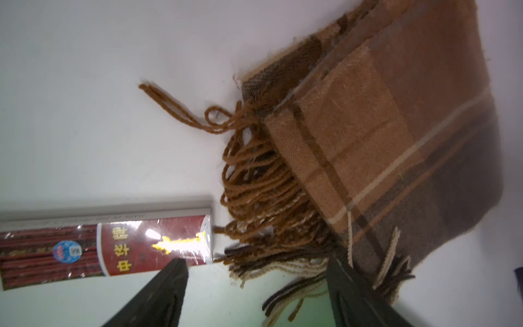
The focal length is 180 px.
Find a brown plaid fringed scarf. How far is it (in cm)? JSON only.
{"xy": [367, 154], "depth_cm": 17.4}
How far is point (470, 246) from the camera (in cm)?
27.8
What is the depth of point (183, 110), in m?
0.156
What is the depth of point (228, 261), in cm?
18.7
